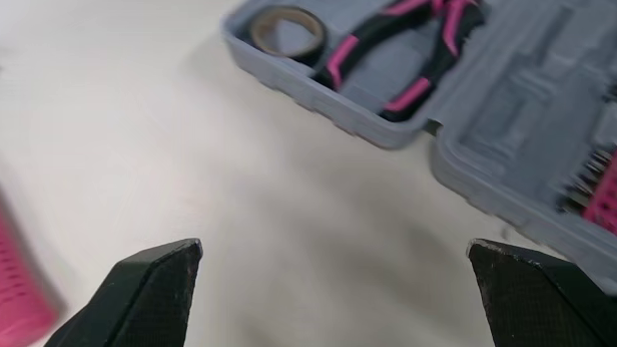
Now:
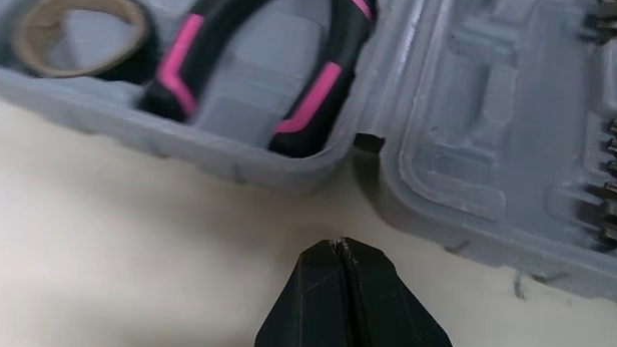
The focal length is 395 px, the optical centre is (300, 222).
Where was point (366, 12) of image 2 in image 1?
[454, 53]
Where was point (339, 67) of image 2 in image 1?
[427, 81]
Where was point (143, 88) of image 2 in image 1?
[314, 70]
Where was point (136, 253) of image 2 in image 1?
[290, 155]
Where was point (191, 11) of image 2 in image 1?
[351, 33]
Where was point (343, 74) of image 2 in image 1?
[428, 85]
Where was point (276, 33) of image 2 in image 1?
[396, 55]
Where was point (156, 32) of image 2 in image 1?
[327, 42]
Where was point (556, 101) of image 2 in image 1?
[565, 133]
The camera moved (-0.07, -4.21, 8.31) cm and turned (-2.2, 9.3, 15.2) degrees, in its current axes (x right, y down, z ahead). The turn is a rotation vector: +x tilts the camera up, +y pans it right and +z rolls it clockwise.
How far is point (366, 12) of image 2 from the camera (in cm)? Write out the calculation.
Same point in image 1: (454, 53)
Lens distortion: small
Corrected for the turn = (454, 53) rotated by (2.2, -9.3, -15.2) degrees = (337, 16)
Parallax in x = 337 - 366 = -29 px
Pixels from centre = 337 - 300 = 37 px
Depth = (focal length * move right - pixels from centre * move ahead) / parallax = (395 * (-0.07) - 37 * 8.31) / (-29) = (-27.65 - 307.47) / (-29) = -335.12 / (-29) = 11.6 cm
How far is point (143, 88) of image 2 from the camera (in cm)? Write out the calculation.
Same point in image 1: (314, 70)
Lens distortion: small
Corrected for the turn = (314, 70) rotated by (2.2, -9.3, -15.2) degrees = (206, 60)
Parallax in x = 206 - 143 = 63 px
Pixels from centre = 206 - 300 = -94 px
Depth = (focal length * move right - pixels from centre * move ahead) / parallax = (395 * (-0.07) - (-94) * 8.31) / 63 = (-27.65 - (-781.14)) / 63 = 753.49 / 63 = 12.0 cm
